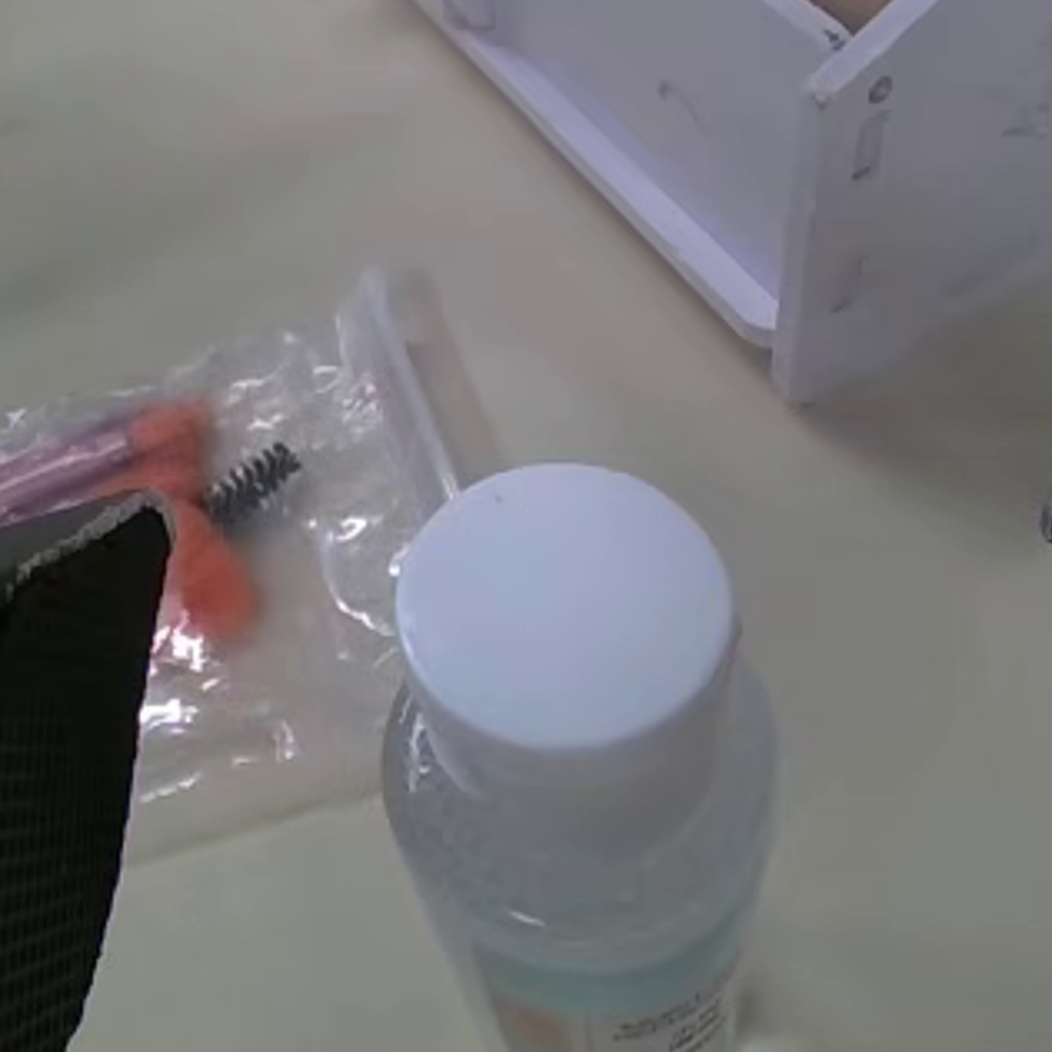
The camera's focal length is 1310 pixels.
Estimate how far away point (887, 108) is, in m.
0.178
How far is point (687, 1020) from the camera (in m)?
0.120
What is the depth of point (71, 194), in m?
0.273
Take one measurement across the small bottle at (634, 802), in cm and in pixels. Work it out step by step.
True size ≈ 3.1 cm
Opposite edges: (387, 802), (774, 802)
Size in pixels = 774 − 387 = 387 px
